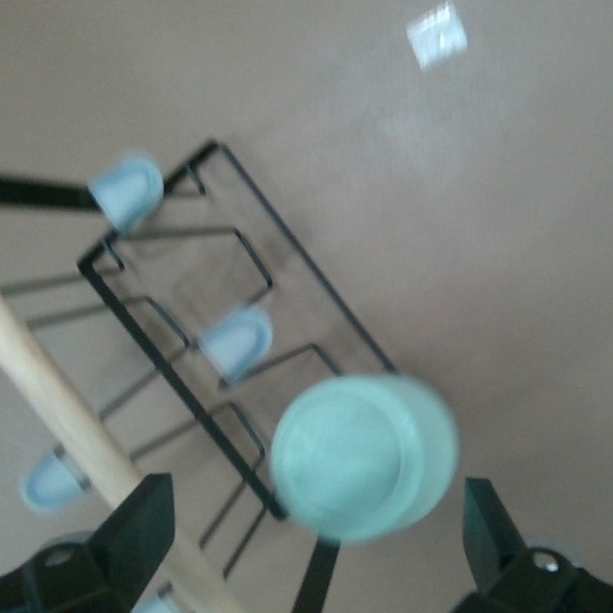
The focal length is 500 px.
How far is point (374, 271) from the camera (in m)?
0.32
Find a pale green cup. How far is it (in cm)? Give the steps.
Pixel: (363, 452)
Edges: (359, 376), (368, 539)
Apparent size = sqrt((368 - 359)^2 + (539 - 376)^2) = 163 px
Actual size ≈ 7.0 cm
Distance from the camera = focal length * actual size / apparent size = 500 * 7.0 / 163 = 21.5 cm
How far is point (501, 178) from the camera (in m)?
0.30
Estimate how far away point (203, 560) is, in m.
0.17
